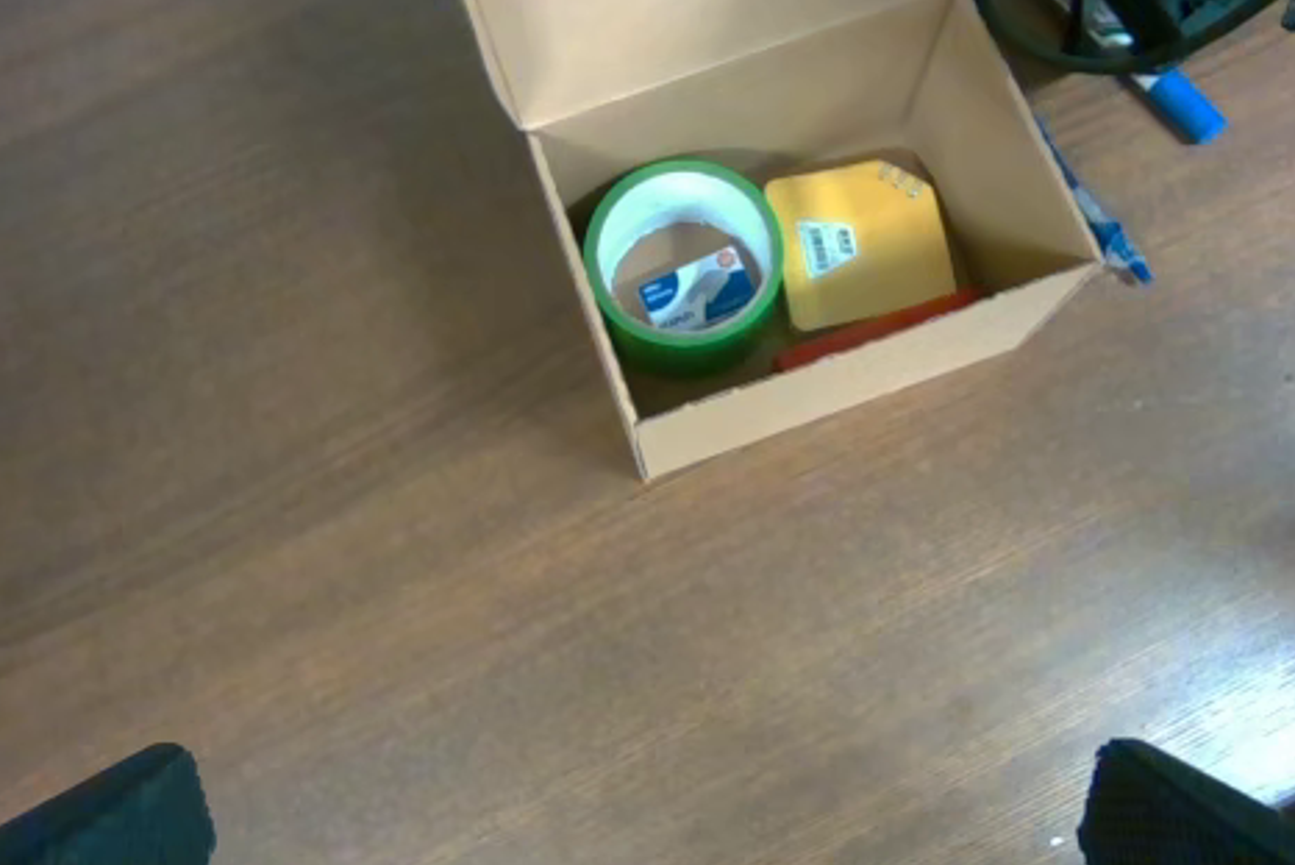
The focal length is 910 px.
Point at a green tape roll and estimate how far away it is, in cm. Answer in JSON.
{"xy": [685, 190], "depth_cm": 42.3}
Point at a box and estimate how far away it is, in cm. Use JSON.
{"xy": [771, 68], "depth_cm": 37.8}
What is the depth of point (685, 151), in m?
0.417
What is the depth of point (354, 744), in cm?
41.5
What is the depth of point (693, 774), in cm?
40.4
